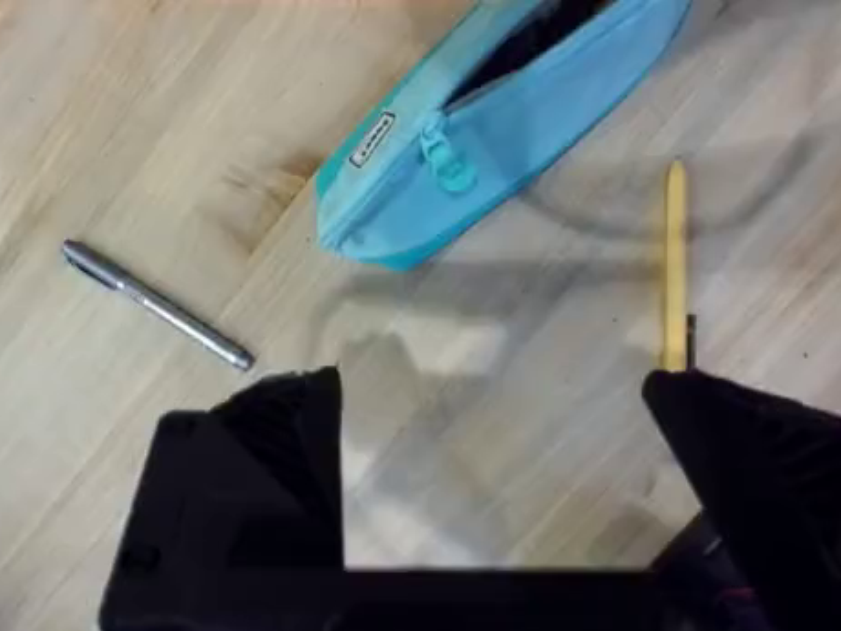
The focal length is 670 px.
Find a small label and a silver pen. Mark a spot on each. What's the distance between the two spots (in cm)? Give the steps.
Small label: pixel (359, 154), depth ≈ 35.1 cm
Silver pen: pixel (83, 256), depth ≈ 41.6 cm
Difference in the image plane ≈ 17.7 cm
Depth difference = 41.6 - 35.1 = 6.5 cm
Straight-line distance = sqrt(difference in the image plane^2 + depth difference^2) = sqrt(17.7^2 + 6.5^2) = 18.9 cm
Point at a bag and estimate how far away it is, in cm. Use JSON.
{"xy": [538, 64], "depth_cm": 28.0}
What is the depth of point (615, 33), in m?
0.285
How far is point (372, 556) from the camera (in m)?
0.396
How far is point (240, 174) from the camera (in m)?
0.405
